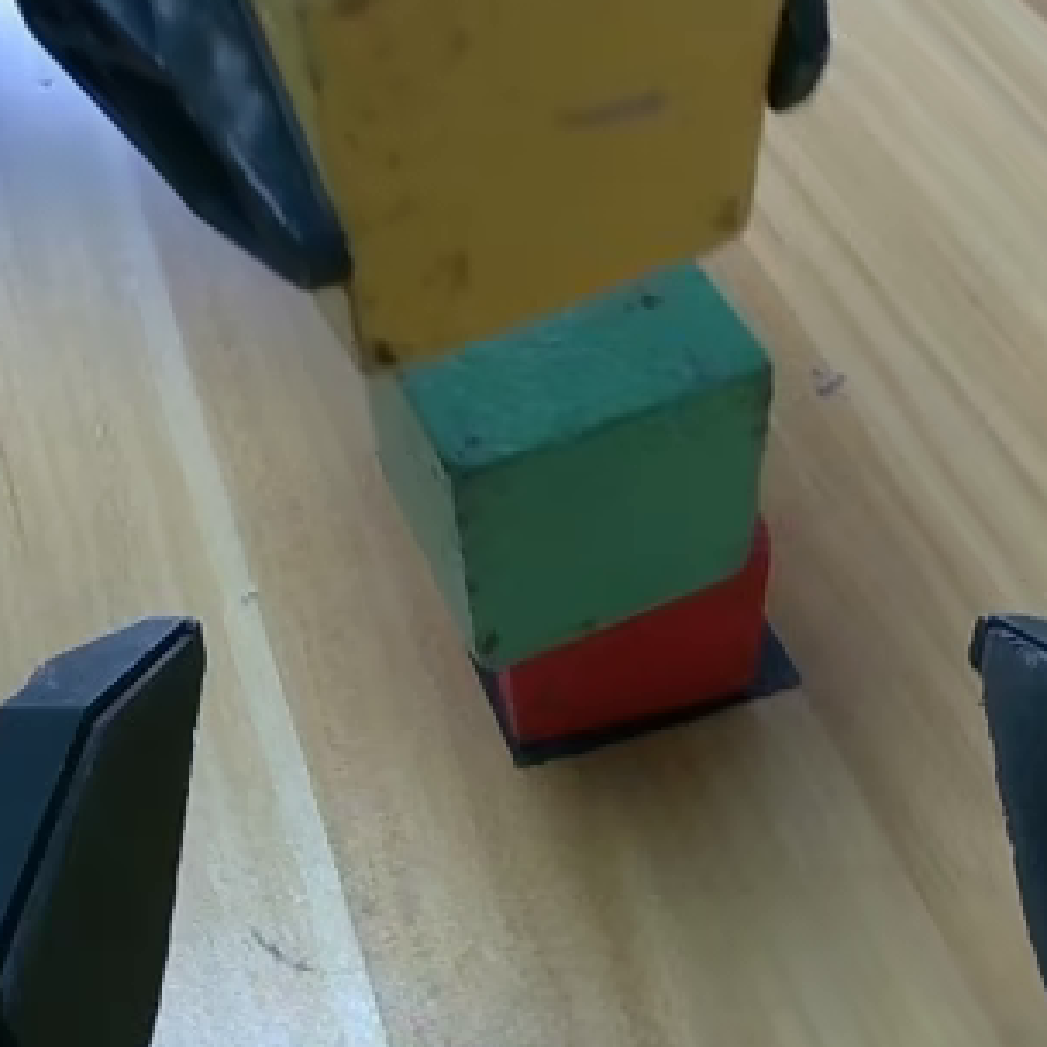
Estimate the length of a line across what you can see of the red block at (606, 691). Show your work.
Actual size ≈ 4.4 cm
Opposite edges: (517, 743), (761, 601)
Size in the image = sqrt((761 - 517)^2 + (743 - 601)^2) = 282 px
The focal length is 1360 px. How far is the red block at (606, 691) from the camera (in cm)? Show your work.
Distance = focal length * actual size / size in the image = 1360 * 4.4 / 282 = 21.2 cm
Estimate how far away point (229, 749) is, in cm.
22.1
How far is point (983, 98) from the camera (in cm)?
31.1
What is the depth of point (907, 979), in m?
0.191
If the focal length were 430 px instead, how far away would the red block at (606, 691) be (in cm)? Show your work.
Distance = focal length * actual size / size in the image = 430 * 4.4 / 282 = 6.7 cm
